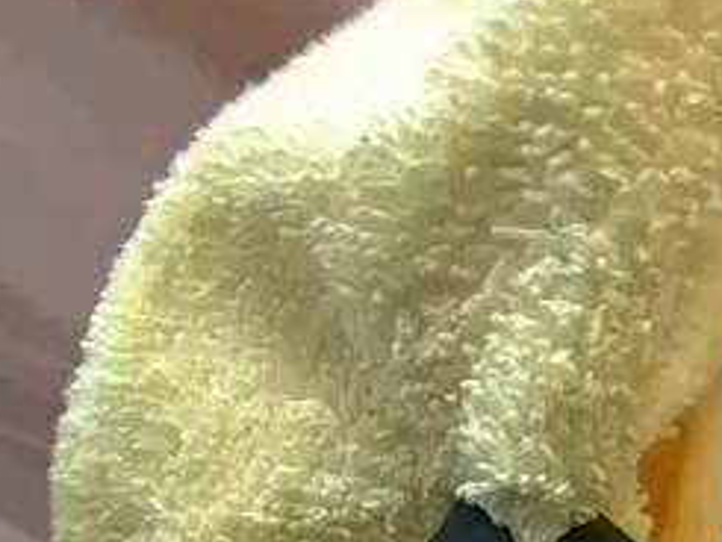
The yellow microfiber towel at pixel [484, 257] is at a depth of 10.7 cm.
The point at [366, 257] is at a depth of 11.3 cm.
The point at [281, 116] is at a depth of 12.7 cm.
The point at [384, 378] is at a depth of 11.1 cm.
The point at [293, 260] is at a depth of 12.2 cm.
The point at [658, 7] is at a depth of 10.6 cm.
